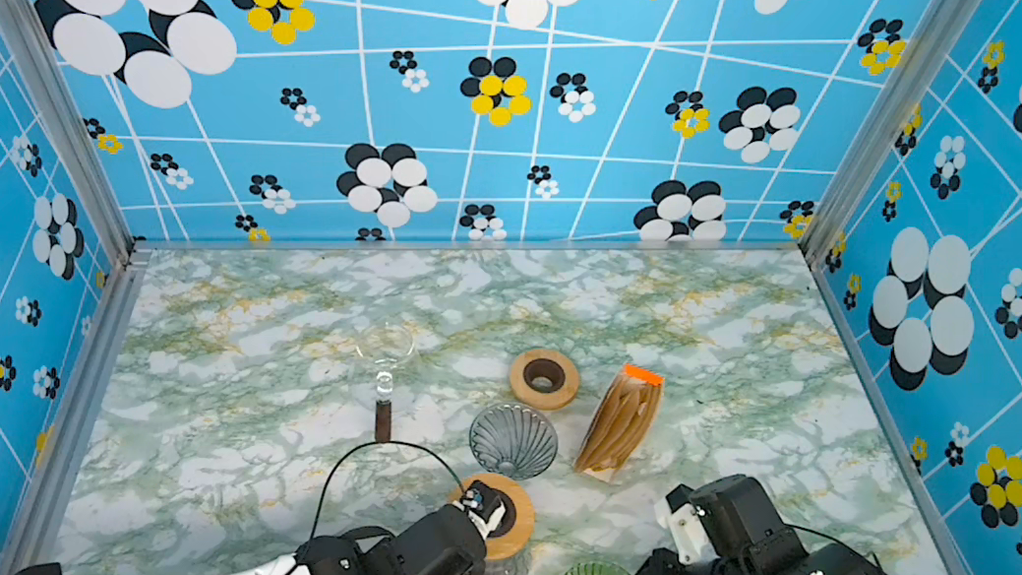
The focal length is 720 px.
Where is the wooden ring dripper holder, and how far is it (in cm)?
(502, 548), 79.4 cm
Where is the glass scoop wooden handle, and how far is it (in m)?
(384, 412), 0.945 m
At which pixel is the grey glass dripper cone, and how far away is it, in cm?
(512, 441), 94.9 cm
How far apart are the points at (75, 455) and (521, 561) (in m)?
0.62
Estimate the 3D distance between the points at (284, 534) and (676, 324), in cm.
66.0
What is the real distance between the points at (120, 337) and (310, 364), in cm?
30.9
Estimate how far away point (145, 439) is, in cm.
100.5
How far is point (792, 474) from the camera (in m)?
0.96
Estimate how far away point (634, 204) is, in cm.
121.8
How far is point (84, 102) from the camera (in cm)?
105.2
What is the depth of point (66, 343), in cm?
112.2
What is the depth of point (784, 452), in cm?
98.8
